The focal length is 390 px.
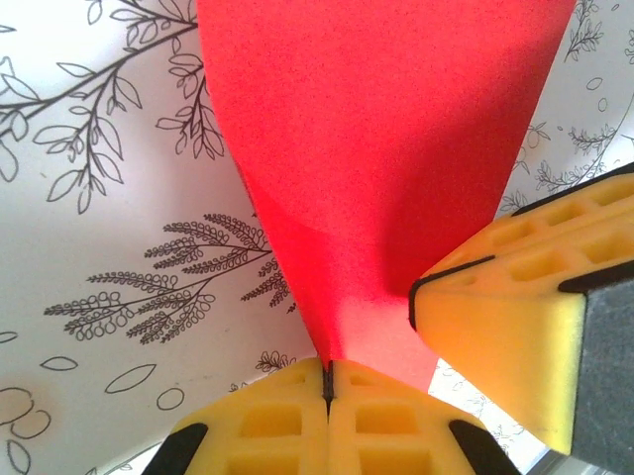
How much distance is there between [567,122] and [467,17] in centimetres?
7.3

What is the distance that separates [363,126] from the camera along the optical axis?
10.4 cm

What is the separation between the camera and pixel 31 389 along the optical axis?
0.264 ft

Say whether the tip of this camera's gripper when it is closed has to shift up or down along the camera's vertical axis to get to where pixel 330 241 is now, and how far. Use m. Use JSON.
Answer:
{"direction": "up", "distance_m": 0.033}

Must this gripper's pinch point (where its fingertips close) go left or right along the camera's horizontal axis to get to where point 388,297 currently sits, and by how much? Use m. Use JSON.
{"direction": "right", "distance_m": 0.019}

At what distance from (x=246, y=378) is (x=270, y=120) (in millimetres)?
68

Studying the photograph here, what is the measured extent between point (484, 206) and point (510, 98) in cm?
3.5

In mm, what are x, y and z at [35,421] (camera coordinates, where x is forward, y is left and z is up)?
(82, 61, -39)

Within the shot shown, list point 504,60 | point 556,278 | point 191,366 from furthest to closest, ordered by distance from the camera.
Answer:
1. point 504,60
2. point 191,366
3. point 556,278

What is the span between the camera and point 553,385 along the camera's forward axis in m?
0.070

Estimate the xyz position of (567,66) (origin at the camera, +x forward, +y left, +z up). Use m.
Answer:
(0.147, -0.095, 0.066)

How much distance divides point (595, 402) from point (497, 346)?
1.8 cm

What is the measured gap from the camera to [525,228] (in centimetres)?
9.7

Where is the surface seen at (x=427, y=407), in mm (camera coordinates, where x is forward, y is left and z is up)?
(67, -19, -30)

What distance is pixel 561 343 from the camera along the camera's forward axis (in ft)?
0.220

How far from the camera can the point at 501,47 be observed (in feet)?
0.379

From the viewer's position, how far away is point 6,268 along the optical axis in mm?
75

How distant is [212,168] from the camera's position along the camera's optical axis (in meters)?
0.091

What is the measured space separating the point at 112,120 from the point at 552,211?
104 millimetres

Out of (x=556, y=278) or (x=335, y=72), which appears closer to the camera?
(x=556, y=278)

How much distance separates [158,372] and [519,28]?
0.140 m

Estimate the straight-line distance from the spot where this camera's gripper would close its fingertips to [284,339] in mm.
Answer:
19

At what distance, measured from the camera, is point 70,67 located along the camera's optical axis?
0.075 metres

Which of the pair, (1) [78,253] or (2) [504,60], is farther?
(2) [504,60]

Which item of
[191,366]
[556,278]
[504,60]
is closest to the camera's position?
[556,278]

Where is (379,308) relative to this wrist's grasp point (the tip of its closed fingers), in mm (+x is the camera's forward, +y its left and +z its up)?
(23, -16, 13)

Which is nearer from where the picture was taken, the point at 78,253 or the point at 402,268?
the point at 78,253
